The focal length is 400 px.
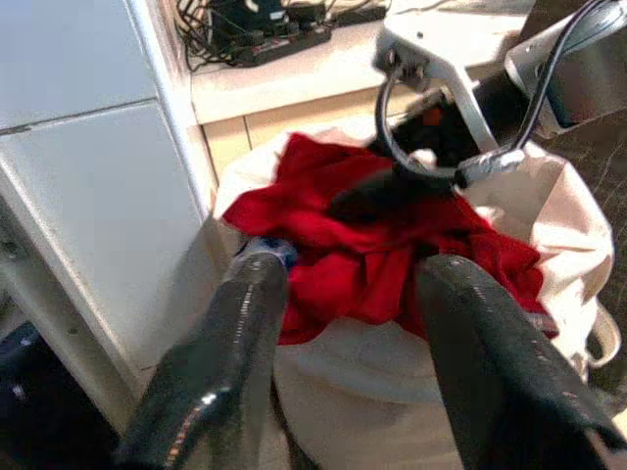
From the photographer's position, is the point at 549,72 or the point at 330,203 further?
the point at 330,203

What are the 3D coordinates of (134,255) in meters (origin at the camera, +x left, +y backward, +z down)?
(0.167, -0.363, 0.014)

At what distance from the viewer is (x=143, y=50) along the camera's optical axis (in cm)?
27.7

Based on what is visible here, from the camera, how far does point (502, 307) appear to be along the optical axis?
70 millimetres

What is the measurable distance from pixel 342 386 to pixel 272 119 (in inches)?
16.24

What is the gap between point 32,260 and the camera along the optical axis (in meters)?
0.33

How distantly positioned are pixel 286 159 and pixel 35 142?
0.18m

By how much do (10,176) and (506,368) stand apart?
0.35 m

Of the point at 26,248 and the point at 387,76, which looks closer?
the point at 387,76

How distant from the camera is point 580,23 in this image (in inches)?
7.68

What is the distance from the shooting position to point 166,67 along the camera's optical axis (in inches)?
11.79

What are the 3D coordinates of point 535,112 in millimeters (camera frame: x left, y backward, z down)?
(-108, -192, -63)

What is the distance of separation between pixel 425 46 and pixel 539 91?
6.4 centimetres

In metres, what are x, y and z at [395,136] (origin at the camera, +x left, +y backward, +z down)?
(-0.053, -0.265, -0.070)

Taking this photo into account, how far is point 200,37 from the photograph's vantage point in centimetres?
68.3

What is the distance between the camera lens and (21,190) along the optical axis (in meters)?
0.30

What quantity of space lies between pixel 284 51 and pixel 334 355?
62.3cm

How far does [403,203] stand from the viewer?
0.834 feet

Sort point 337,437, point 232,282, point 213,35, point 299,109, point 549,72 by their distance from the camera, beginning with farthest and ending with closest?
point 213,35, point 299,109, point 337,437, point 549,72, point 232,282

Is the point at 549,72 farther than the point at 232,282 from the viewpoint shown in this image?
Yes

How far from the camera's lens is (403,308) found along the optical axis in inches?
10.05

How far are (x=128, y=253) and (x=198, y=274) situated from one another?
0.07 meters

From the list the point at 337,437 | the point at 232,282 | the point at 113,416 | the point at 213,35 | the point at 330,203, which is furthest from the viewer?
the point at 213,35
